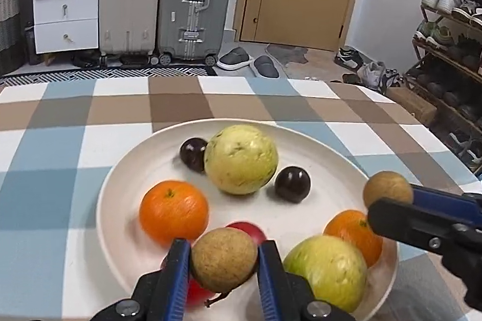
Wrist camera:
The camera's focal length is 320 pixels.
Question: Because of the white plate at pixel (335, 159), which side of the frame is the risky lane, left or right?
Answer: right

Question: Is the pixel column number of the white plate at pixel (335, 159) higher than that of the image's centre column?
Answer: yes

